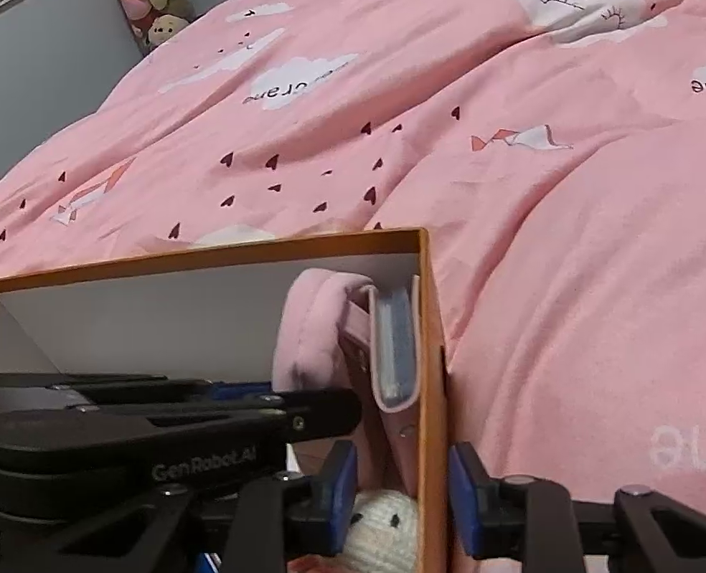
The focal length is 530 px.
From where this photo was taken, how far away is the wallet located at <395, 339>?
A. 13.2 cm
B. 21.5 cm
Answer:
B. 21.5 cm
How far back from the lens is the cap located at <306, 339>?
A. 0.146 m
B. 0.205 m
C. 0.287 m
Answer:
B. 0.205 m
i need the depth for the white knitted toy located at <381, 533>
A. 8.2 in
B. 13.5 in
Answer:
A. 8.2 in
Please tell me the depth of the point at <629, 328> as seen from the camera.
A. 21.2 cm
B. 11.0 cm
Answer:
A. 21.2 cm
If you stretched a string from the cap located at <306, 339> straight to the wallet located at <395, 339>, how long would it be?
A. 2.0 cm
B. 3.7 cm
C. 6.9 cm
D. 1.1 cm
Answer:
B. 3.7 cm
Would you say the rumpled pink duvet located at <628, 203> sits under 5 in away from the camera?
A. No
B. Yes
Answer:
A. No
